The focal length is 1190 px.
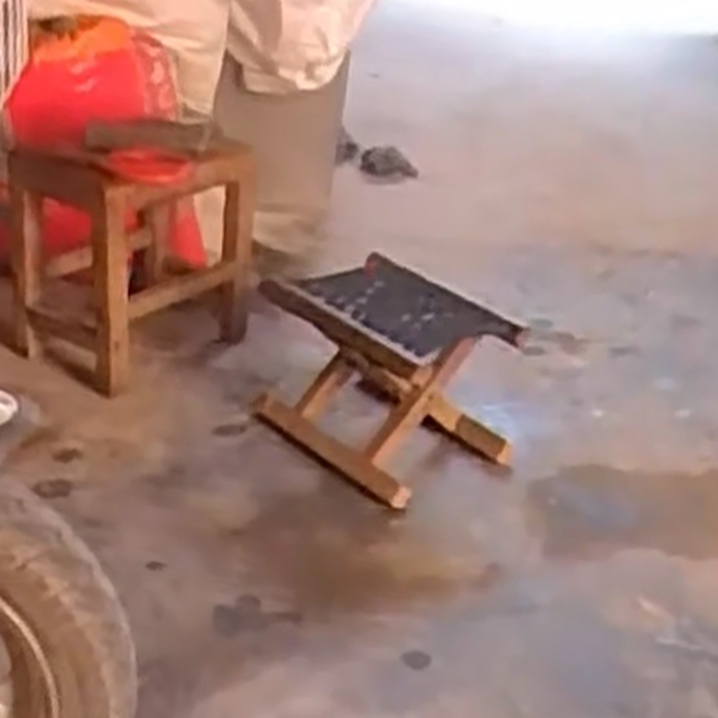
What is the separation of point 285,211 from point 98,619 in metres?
1.429

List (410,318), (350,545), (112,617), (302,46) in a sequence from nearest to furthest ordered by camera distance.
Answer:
1. (112,617)
2. (350,545)
3. (410,318)
4. (302,46)

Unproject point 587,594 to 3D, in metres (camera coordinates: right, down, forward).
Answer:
(0.248, 0.256, 1.284)

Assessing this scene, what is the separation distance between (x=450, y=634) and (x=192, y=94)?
1.266 m

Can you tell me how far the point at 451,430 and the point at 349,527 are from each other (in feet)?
0.716

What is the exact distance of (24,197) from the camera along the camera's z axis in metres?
1.665

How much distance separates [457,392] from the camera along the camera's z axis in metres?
1.749

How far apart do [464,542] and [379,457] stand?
18.2cm

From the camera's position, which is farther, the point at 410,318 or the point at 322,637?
the point at 410,318

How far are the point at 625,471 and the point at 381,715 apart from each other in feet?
1.841

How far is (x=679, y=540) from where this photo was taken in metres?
1.372

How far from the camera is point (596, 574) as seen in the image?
4.335 ft

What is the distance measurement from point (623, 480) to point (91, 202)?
78.5cm

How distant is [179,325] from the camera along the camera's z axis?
5.735 feet

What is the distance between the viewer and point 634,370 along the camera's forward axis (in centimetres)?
178.2

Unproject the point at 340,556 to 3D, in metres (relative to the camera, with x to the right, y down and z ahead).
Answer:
(-0.021, 0.223, 1.342)

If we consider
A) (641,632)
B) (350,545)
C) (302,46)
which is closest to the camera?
(641,632)

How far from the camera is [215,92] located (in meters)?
2.232

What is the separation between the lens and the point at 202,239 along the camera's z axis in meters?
1.999

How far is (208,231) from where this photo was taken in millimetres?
2024

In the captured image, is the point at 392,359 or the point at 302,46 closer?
the point at 392,359

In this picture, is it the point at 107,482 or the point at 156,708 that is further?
the point at 107,482

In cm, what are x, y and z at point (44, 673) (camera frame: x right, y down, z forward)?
(-20.8, 20.8, 78.8)
